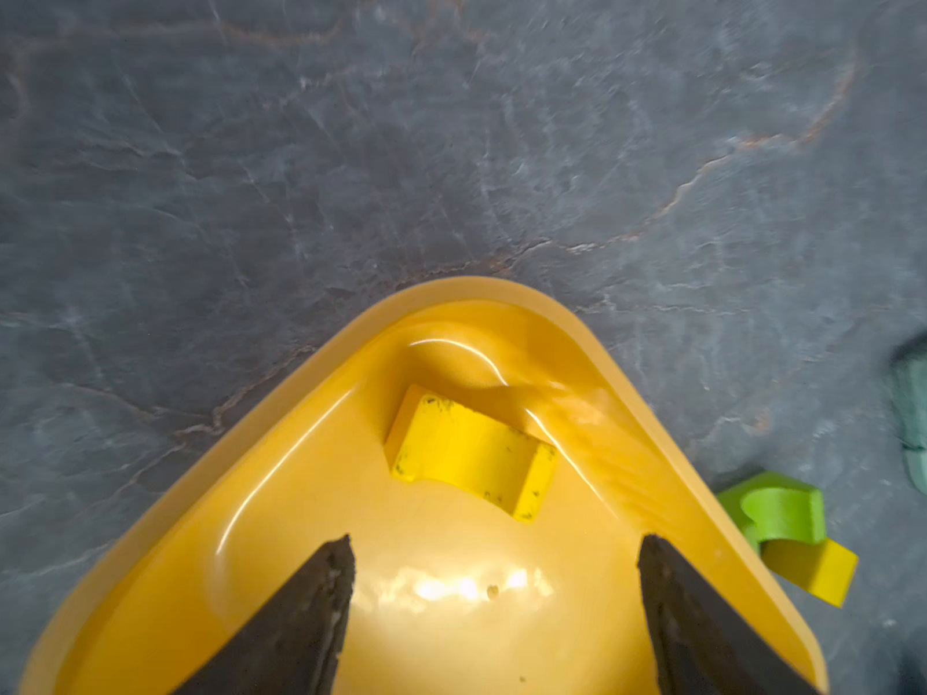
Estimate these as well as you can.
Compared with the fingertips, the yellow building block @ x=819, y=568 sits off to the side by 0.176 metres right.
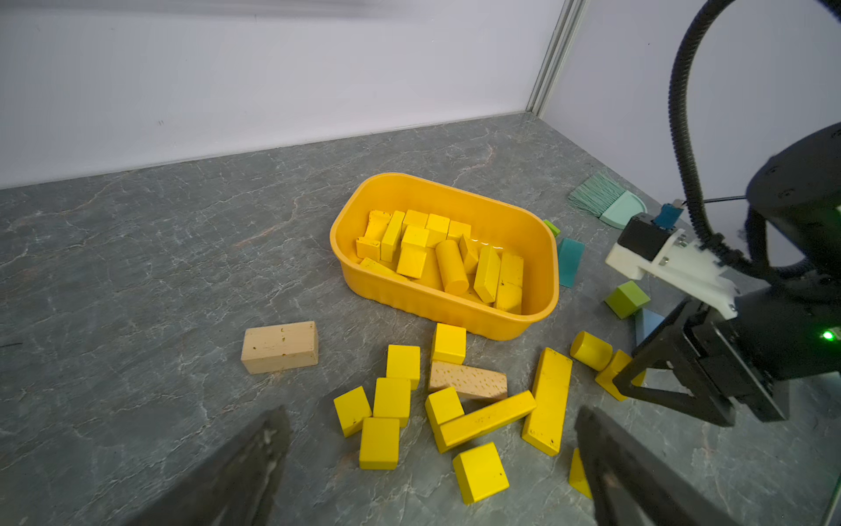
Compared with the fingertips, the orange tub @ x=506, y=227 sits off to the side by 0.110 metres right.
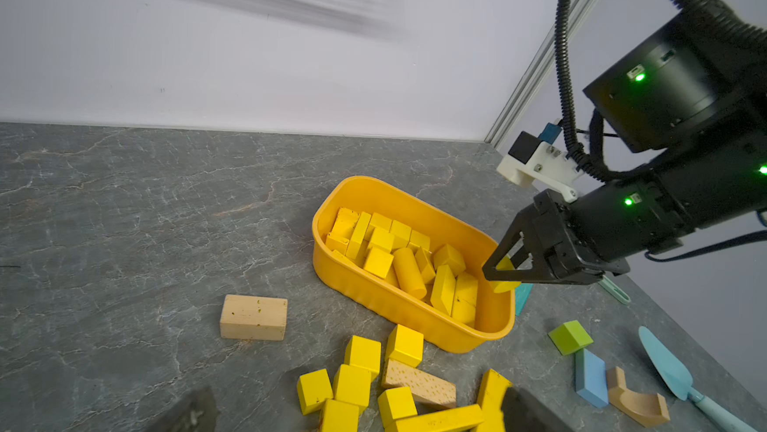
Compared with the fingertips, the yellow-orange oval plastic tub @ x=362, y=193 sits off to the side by 0.018 metres right.
